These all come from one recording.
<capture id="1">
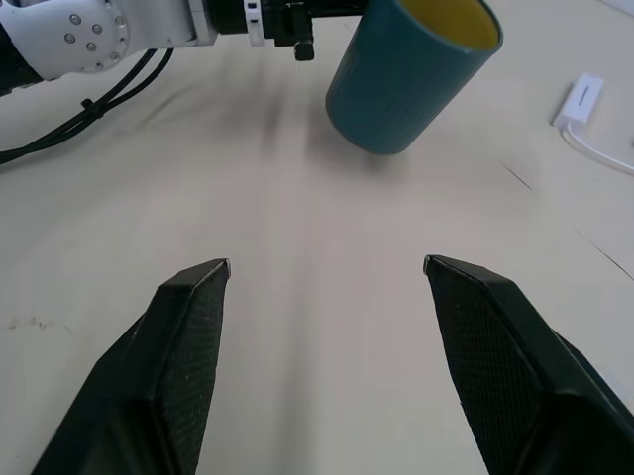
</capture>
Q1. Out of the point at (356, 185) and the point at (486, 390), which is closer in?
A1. The point at (486, 390).

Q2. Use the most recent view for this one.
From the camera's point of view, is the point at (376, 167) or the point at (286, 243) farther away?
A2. The point at (376, 167).

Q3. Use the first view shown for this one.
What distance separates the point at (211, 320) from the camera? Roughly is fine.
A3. ~84 millimeters.

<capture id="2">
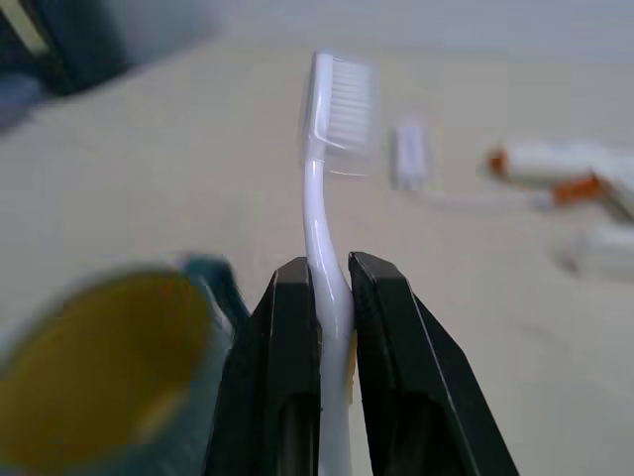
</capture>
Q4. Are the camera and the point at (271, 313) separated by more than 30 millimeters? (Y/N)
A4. Y.

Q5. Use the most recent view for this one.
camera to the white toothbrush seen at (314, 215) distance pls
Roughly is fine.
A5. ~107 millimeters.

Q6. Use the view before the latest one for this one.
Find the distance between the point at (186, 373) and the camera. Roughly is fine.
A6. ~66 millimeters.

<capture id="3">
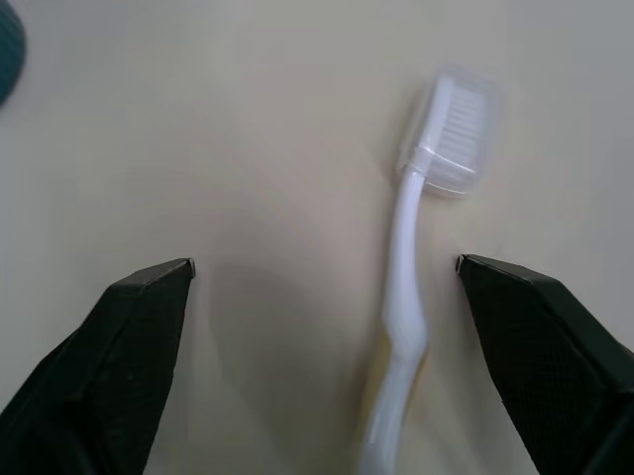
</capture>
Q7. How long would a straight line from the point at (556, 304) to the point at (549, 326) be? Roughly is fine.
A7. ~4 millimeters.

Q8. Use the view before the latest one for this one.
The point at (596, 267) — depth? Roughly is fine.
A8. ~253 millimeters.

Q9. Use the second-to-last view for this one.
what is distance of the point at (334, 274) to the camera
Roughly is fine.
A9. ~92 millimeters.

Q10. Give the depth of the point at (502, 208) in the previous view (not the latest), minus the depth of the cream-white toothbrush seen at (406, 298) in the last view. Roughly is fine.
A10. 217 millimeters.

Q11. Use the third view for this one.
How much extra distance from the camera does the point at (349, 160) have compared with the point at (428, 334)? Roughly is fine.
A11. ~21 millimeters.

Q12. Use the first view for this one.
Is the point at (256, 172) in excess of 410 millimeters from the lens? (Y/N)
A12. N.

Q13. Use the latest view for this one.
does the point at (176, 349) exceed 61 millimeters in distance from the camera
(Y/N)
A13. Y.

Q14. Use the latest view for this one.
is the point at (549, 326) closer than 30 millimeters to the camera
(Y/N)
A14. N.

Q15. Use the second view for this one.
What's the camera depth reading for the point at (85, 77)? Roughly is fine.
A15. ~861 millimeters.

